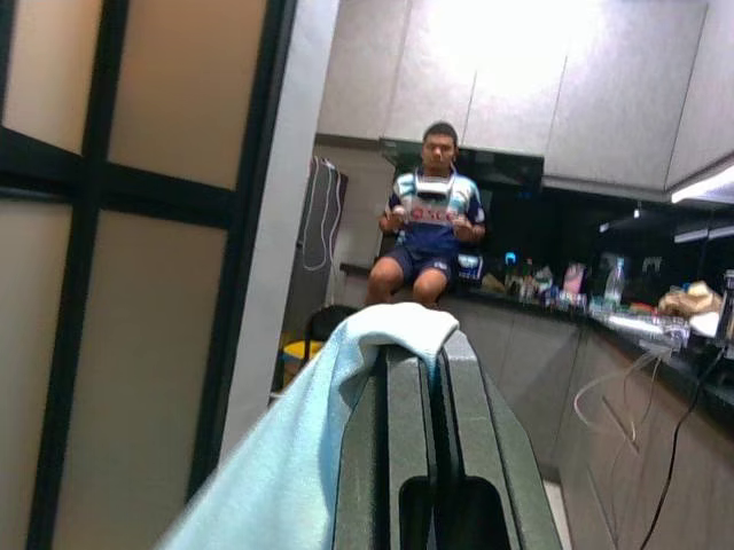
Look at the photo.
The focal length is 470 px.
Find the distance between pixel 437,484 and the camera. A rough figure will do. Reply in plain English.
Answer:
Around 7 cm.
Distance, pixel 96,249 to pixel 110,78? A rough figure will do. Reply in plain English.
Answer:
My estimate is 30 cm.
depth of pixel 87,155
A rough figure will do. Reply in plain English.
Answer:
Pixel 87,155 sits about 81 cm away.
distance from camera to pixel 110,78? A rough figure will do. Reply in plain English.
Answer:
Pixel 110,78 sits about 81 cm away.
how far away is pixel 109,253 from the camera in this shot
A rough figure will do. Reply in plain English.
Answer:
Approximately 85 cm.
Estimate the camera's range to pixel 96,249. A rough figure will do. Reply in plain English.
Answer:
Roughly 83 cm from the viewpoint.
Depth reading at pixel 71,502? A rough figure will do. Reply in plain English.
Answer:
I'd say 85 cm.
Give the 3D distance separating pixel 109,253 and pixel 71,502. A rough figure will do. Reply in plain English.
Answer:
They're about 47 cm apart.
